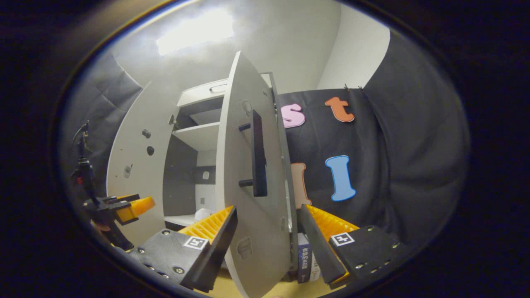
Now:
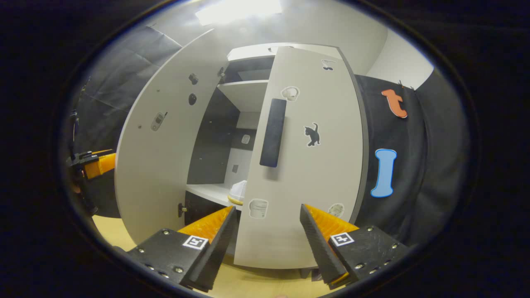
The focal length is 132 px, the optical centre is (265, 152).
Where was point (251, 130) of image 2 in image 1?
[210, 167]
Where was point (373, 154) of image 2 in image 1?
[324, 164]
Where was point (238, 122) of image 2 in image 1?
[198, 161]
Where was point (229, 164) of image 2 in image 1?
[196, 198]
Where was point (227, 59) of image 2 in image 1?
[177, 105]
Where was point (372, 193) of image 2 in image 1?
[333, 198]
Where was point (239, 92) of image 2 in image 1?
[193, 136]
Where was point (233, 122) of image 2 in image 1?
[193, 162]
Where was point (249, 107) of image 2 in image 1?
[205, 146]
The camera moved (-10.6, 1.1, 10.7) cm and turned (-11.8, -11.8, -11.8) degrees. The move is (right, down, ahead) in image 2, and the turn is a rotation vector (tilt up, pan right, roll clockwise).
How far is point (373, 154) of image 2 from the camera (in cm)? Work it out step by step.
Match in image 1: (324, 164)
Lens distortion: too large to triangulate
Depth by eye ~ 54.4 cm
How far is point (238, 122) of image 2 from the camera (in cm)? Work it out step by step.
Match in image 1: (198, 161)
Lens distortion: too large to triangulate
Depth by eye ~ 70.3 cm
